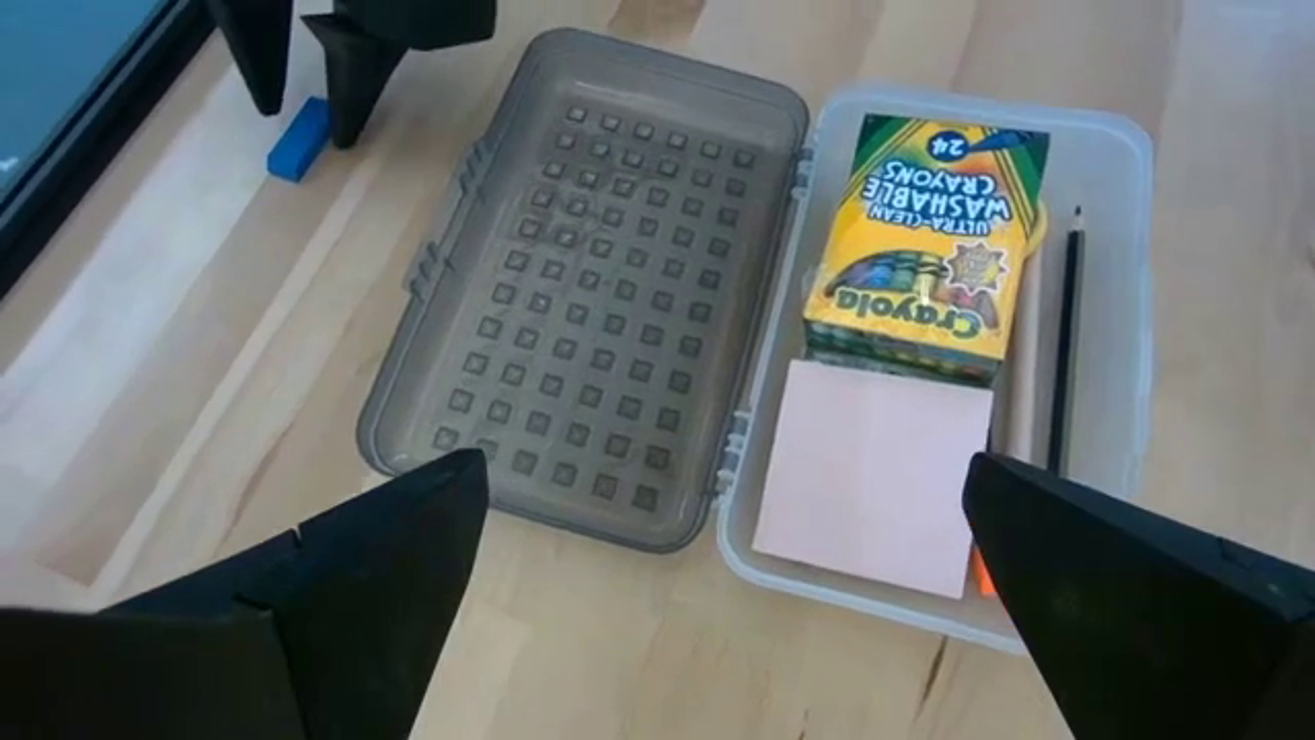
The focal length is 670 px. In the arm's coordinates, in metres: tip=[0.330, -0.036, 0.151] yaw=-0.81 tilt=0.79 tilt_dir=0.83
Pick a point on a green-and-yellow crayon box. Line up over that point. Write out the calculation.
Green-and-yellow crayon box: pixel (929, 245)
Where the gripper would land: (720, 606)
Offset right in the picture ≈ 0.083 m
Offset up in the picture ≈ 0.121 m
Picture right, in the arm's axes = (cos(yaw), sin(yaw)) = (cos(-0.81), sin(-0.81)) = (0.689, -0.724)
Picture up, in the arm's axes = (-sin(yaw), cos(yaw)) = (0.724, 0.689)
Move = offset right × picture right + offset up × picture up = 0.083 × (0.689, -0.724) + 0.121 × (0.724, 0.689) = (0.145, 0.023) m
Goal = tip + move = (0.330, -0.036) + (0.145, 0.023) = (0.475, -0.013) m
Distance to move = √(0.145² + 0.023²) = 0.147 m
Lined up already (within 0.02 m)? 0.147 ≥ 0.02, so no
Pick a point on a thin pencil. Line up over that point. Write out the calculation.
Thin pencil: pixel (1067, 340)
Where the gripper would land: (720, 606)
Offset right in the picture ≈ 0.145 m
Offset up in the picture ≈ 0.098 m
Picture right, in the arm's axes = (cos(yaw), sin(yaw)) = (cos(-0.81), sin(-0.81)) = (0.689, -0.724)
Picture up, in the arm's axes = (-sin(yaw), cos(yaw)) = (0.724, 0.689)
Move = offset right × picture right + offset up × picture up = 0.145 × (0.689, -0.724) + 0.098 × (0.724, 0.689) = (0.171, -0.037) m
Goal = tip + move = (0.330, -0.036) + (0.171, -0.037) = (0.501, -0.073) m
Distance to move = √(0.171² + (-0.037)²) = 0.175 m
Lined up already (within 0.02 m)? 0.175 ≥ 0.02, so no
